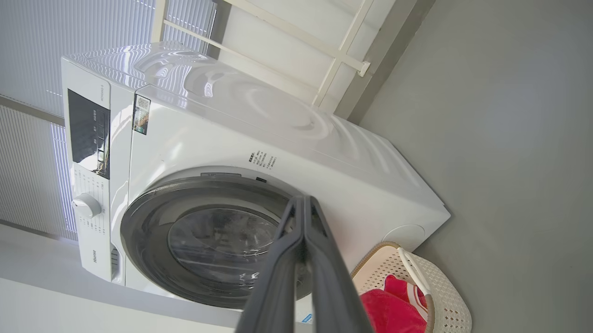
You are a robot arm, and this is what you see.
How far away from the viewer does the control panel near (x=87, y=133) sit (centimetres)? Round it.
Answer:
approximately 40 cm
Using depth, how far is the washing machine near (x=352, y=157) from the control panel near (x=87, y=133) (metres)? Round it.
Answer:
approximately 0.52 m
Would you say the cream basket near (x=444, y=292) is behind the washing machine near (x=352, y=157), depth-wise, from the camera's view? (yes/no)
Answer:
no
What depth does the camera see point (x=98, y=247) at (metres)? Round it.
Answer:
approximately 0.55 m
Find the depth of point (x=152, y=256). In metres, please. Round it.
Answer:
approximately 0.52 m
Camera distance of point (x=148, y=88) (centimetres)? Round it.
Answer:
approximately 38 cm
